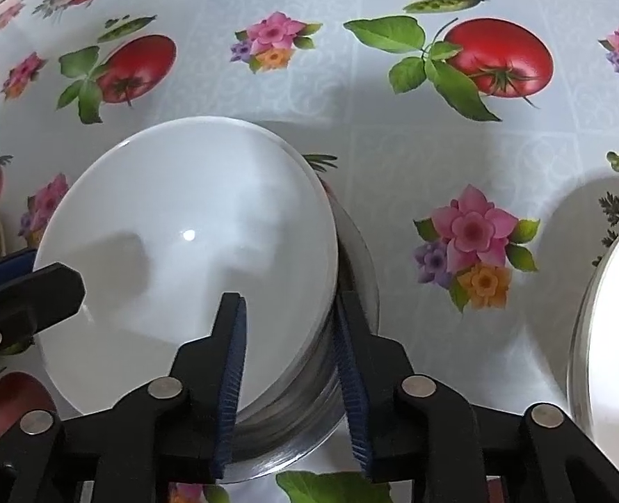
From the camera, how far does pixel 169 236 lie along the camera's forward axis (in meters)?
0.170

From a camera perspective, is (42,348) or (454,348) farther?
(454,348)

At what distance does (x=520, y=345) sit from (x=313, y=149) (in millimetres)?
138

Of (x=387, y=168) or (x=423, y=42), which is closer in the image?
(x=387, y=168)

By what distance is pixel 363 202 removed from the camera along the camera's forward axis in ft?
0.654

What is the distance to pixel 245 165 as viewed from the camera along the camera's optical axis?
0.150m

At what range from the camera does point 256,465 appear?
0.425ft

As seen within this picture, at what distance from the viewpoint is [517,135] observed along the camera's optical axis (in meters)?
0.195

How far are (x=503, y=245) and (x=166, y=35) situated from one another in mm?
265

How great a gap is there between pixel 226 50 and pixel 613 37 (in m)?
0.263

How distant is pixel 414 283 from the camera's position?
0.182 meters

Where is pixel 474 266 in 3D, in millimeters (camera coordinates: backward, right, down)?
(-179, 72, 8)

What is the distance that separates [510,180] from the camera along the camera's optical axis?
0.188 m

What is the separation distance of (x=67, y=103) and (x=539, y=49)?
12.95 inches

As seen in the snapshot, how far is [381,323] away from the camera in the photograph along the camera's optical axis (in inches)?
7.05

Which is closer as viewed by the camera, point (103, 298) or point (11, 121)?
point (103, 298)

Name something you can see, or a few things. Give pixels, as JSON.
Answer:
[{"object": "steel bowl", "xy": [321, 404]}]

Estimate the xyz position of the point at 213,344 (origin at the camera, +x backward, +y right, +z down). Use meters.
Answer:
(-0.096, -0.022, 0.022)
